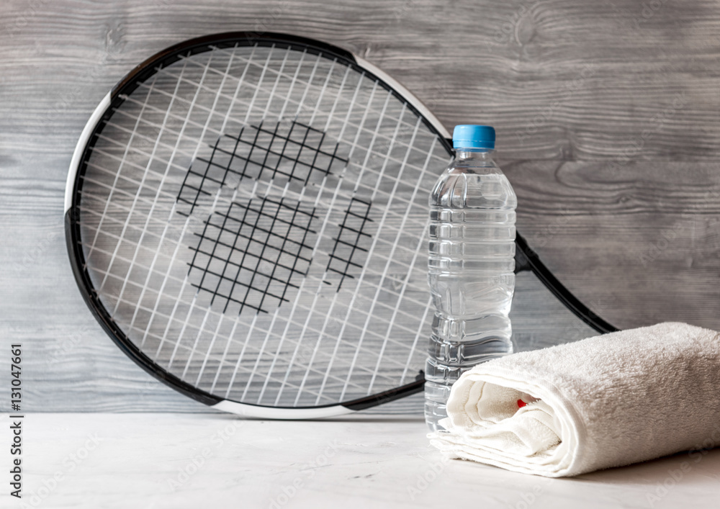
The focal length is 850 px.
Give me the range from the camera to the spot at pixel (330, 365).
61.3 centimetres
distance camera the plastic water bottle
58.6 centimetres
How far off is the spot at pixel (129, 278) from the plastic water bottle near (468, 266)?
24.3 centimetres
